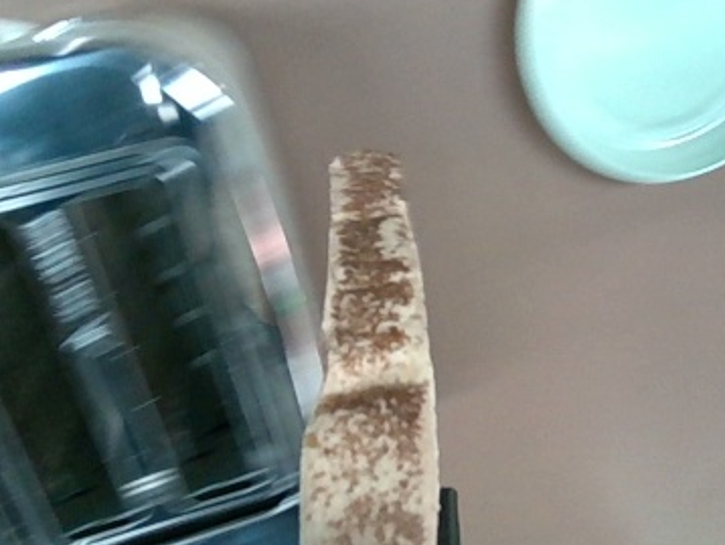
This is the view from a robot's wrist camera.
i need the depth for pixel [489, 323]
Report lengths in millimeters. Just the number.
534
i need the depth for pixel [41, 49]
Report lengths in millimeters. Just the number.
271
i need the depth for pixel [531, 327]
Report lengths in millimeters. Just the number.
540
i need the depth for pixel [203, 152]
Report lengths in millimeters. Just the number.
289
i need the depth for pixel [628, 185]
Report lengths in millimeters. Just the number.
512
